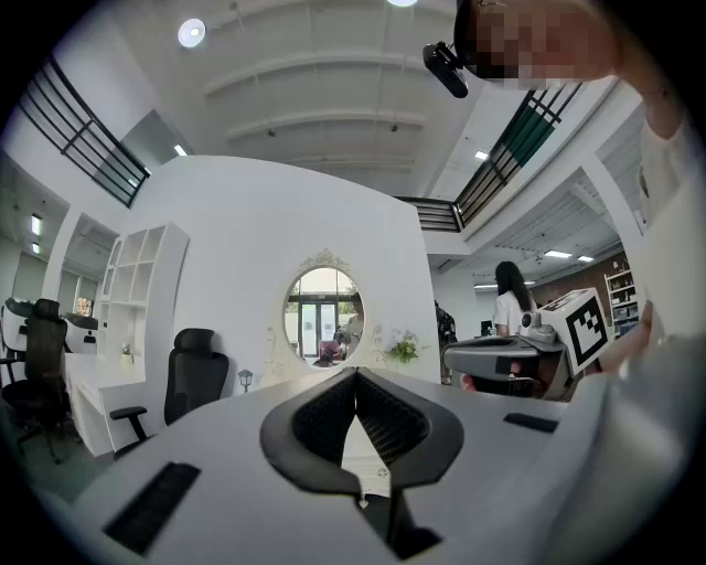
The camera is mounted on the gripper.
1. Farther one, the spot at pixel (354,205) or the spot at pixel (464,223)?
The spot at pixel (464,223).
2. How much distance lies between the spot at pixel (447,141) and the spot at pixel (464,223), point to point in centimeters? Roughly is fine. Write numbers in words.
Two hundred twenty-three centimetres.
3. Give me the direct distance from the spot at pixel (386,211) to the spot at pixel (397,201). In centimeters, please. Roughly is fine. Write numbers in words.
Sixteen centimetres.
